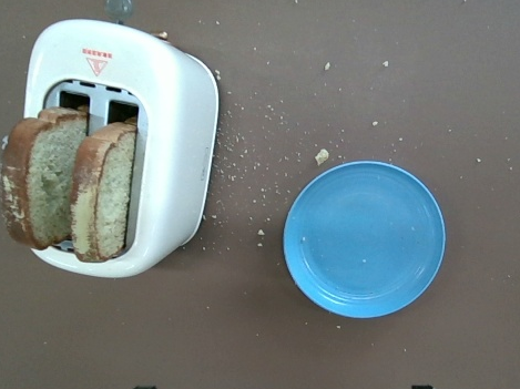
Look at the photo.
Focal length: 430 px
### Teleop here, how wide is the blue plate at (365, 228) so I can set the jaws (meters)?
Roughly 0.197 meters.

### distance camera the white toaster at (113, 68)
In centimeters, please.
Approximately 34.9 centimeters.

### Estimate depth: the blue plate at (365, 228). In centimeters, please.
Roughly 54.0 centimeters from the viewpoint.

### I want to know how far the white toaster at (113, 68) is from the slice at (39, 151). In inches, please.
About 3.6 inches apart.

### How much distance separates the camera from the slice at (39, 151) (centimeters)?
The slice at (39, 151) sits about 31.0 centimeters away.

